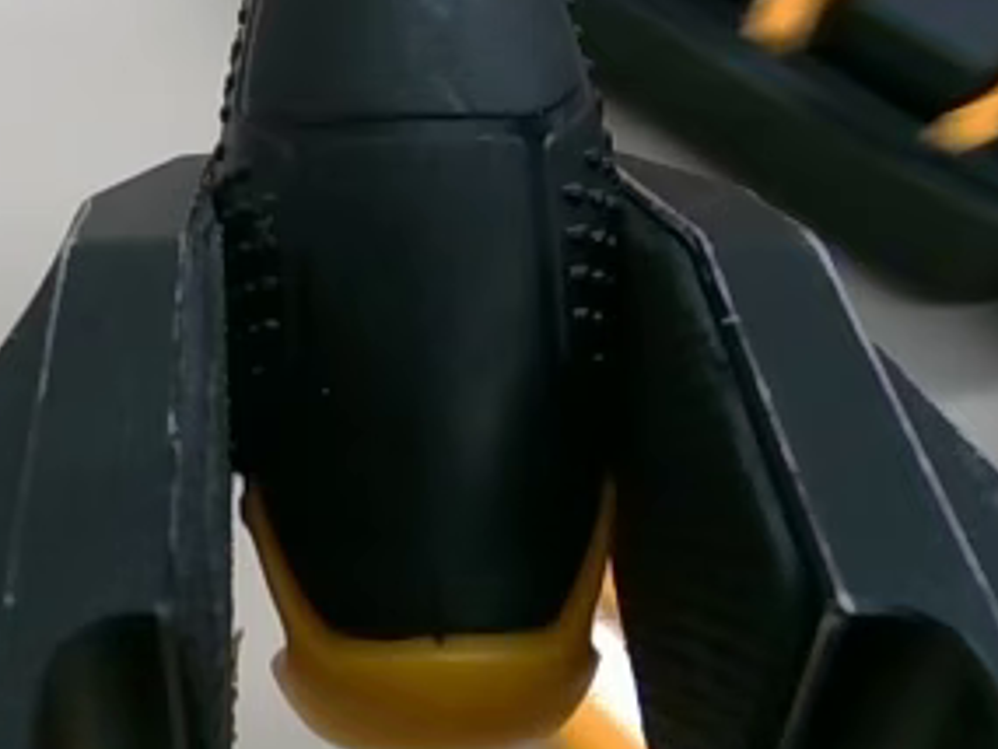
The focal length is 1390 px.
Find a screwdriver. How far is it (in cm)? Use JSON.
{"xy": [411, 169], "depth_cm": 8.1}
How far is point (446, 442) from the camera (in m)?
0.079
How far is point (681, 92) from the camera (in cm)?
24.8
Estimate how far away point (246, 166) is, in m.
0.086
